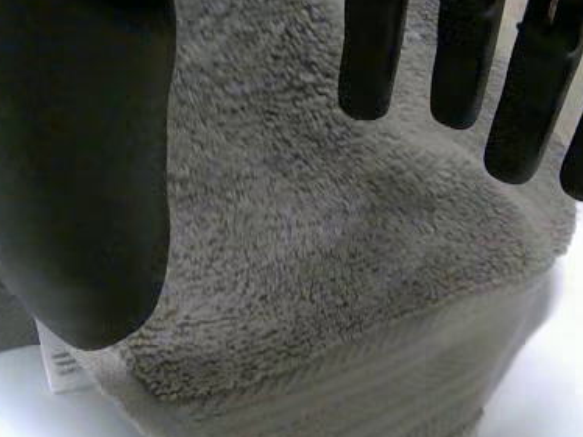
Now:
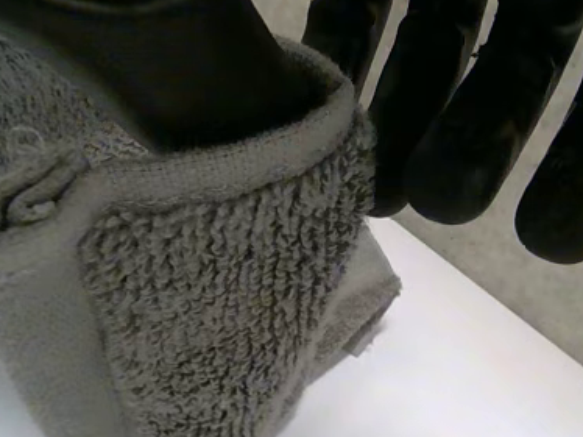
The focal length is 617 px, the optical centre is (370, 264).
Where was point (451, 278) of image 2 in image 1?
out of view
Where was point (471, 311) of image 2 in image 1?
out of view
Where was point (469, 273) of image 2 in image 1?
out of view
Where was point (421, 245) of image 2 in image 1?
out of view
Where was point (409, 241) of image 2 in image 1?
out of view
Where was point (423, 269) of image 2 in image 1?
out of view
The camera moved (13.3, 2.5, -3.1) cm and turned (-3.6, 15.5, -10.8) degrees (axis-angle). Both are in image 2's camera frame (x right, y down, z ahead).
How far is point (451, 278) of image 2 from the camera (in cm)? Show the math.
Same point in image 1: out of view, so can't triangulate
Depth ≈ 64.3 cm
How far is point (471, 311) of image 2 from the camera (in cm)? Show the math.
Same point in image 1: out of view, so can't triangulate
Depth ≈ 61.1 cm
